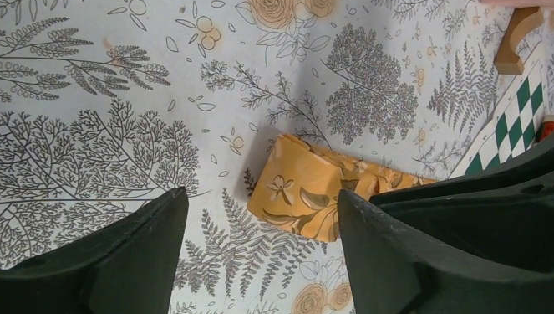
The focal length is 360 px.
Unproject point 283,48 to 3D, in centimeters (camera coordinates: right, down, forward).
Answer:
(0.4, -7.0, 23.2)

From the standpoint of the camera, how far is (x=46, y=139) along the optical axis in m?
0.160

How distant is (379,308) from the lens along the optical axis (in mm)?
98

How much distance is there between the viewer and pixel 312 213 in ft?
0.718

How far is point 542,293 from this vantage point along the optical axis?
4.5cm

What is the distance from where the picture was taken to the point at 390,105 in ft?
1.035

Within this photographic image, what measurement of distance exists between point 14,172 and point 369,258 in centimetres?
15.4

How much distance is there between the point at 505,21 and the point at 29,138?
48.5 centimetres

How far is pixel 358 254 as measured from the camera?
11.9 cm

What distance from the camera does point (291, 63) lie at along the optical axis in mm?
239

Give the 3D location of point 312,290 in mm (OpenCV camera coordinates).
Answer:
(29, 110, 298)

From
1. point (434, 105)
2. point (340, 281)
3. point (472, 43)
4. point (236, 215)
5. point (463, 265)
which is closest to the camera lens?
point (463, 265)

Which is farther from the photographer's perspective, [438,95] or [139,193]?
[438,95]

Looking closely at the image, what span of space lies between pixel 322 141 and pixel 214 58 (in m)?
0.108

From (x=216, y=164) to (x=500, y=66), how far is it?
374 millimetres

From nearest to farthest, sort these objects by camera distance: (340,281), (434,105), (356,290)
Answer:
(356,290) < (340,281) < (434,105)

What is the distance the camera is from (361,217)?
0.380 feet

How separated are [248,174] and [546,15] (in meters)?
0.508

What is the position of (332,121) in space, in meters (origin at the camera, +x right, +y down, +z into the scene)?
(0.042, -0.027, 0.274)

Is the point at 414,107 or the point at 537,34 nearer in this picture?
the point at 414,107

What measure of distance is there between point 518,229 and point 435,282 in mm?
132

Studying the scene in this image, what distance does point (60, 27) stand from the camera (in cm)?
15.5
